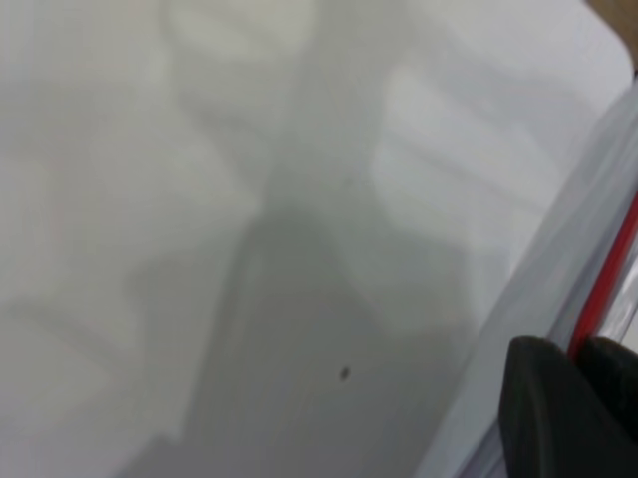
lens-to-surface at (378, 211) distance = 32.6 centimeters.
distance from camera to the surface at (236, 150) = 28.8 centimeters.
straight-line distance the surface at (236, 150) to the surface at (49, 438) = 14.7 centimeters.
